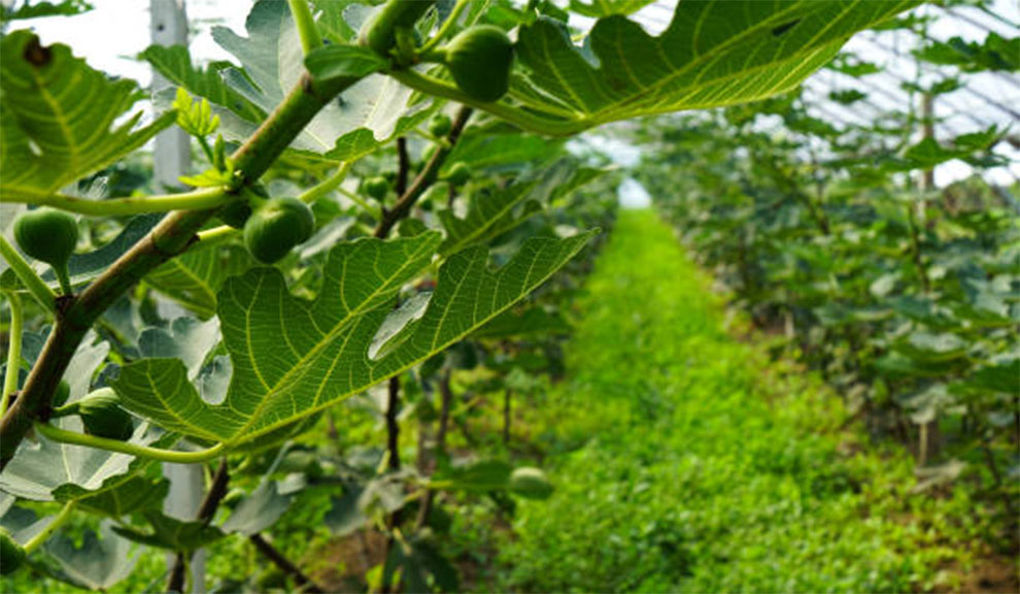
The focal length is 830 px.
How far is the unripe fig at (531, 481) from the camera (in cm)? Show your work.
Endpoints: (508, 485), (553, 485)
True span ~ 9.0 cm
Span in pixels = 553 - 508 = 45 px
Distance from the camera = focal length * true span / span in pixels = 830 * 9.0 / 45 = 166.0 cm
